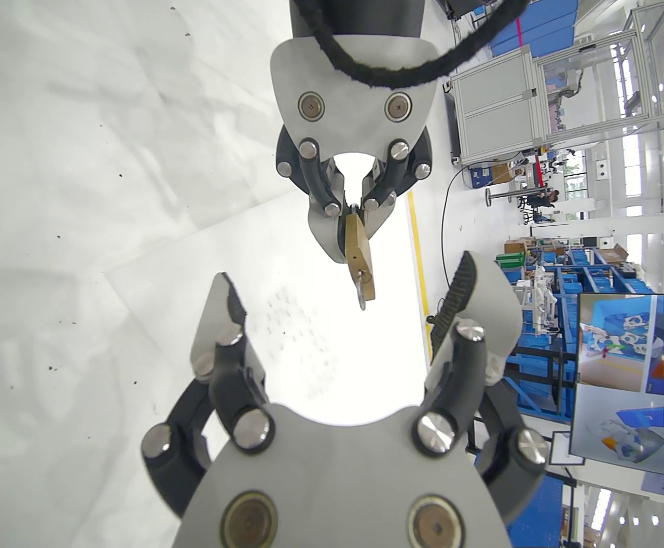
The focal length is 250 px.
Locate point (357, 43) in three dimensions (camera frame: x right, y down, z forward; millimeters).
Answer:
(7, -81, 87)

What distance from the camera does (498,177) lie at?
3.273 meters

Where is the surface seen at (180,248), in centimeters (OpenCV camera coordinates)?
(-12.9, -1.3, 19.7)

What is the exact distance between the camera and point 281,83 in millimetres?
101

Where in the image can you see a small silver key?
[361, 301]

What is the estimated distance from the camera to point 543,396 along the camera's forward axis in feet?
7.390

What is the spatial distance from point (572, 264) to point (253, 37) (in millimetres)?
5851

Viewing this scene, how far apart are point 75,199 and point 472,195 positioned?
158.74 inches

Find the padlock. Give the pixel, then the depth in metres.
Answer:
(357, 252), 0.131 metres

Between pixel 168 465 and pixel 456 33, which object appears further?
pixel 456 33

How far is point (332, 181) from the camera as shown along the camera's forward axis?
0.460 feet

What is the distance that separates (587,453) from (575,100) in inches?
132.74

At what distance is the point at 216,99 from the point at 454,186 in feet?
10.527

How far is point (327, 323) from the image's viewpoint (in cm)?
31.2

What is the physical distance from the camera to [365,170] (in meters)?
0.386

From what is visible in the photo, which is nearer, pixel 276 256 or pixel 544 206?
pixel 276 256

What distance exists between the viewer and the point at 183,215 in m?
0.201

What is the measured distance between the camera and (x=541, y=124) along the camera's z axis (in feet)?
7.731

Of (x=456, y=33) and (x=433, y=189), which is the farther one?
(x=456, y=33)
